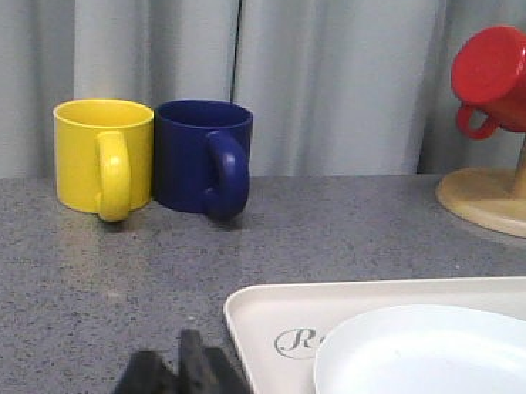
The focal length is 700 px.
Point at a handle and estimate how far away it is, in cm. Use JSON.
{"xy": [114, 197], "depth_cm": 57.0}
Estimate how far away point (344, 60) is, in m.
0.679
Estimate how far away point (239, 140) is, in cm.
60.5
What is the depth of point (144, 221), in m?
0.609
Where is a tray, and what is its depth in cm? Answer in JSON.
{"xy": [279, 325], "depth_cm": 46.7}
